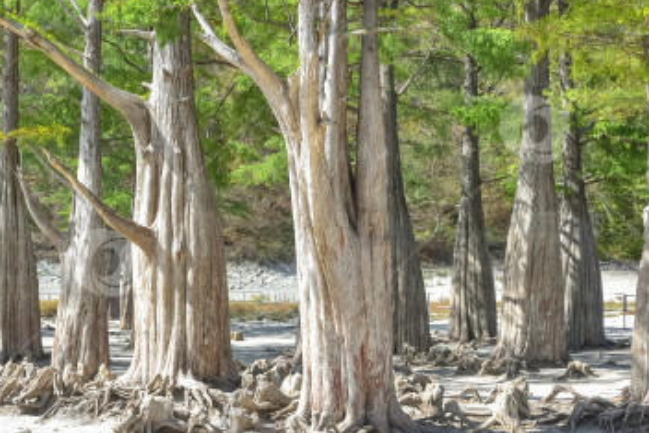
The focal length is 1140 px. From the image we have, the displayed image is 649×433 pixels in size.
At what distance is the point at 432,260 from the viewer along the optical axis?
60.2 meters

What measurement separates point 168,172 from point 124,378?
2.80 metres

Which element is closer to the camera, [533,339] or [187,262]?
[187,262]

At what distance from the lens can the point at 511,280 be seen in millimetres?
20288

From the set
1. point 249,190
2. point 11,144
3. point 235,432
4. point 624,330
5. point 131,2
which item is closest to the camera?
point 235,432

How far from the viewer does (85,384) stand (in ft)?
52.1

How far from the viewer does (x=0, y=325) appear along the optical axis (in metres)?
20.2

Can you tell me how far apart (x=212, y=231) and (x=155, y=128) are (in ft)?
5.24

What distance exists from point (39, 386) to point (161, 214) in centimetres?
274

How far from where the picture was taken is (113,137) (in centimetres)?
2470

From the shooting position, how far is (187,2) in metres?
13.5

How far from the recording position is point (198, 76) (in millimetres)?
21190

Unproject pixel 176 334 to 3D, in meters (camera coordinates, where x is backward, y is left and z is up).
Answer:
(-14.80, 1.93, -1.53)

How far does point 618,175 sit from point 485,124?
5242 mm

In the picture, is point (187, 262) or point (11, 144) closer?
point (187, 262)

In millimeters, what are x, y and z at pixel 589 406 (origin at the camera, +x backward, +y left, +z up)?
(-13126, -2896, -2083)

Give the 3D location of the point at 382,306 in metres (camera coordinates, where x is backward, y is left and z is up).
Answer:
(-12.32, -0.60, -0.95)

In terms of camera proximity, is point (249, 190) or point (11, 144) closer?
point (11, 144)

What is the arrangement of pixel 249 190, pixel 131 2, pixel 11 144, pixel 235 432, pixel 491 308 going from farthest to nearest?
pixel 249 190
pixel 491 308
pixel 11 144
pixel 131 2
pixel 235 432

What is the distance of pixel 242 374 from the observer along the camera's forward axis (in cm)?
1493

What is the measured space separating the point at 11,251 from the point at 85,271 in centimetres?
441

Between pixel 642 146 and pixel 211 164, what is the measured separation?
8.63 metres

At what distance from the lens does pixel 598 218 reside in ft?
117
